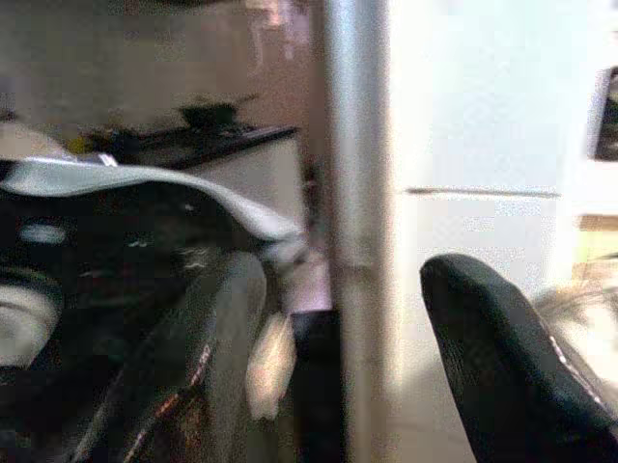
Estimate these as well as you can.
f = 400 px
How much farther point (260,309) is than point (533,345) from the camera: four centimetres.
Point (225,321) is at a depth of seven centimetres.
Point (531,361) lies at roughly six centimetres from the camera.
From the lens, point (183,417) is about six centimetres away.
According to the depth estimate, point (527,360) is six centimetres from the camera.
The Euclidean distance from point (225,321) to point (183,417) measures two centimetres.
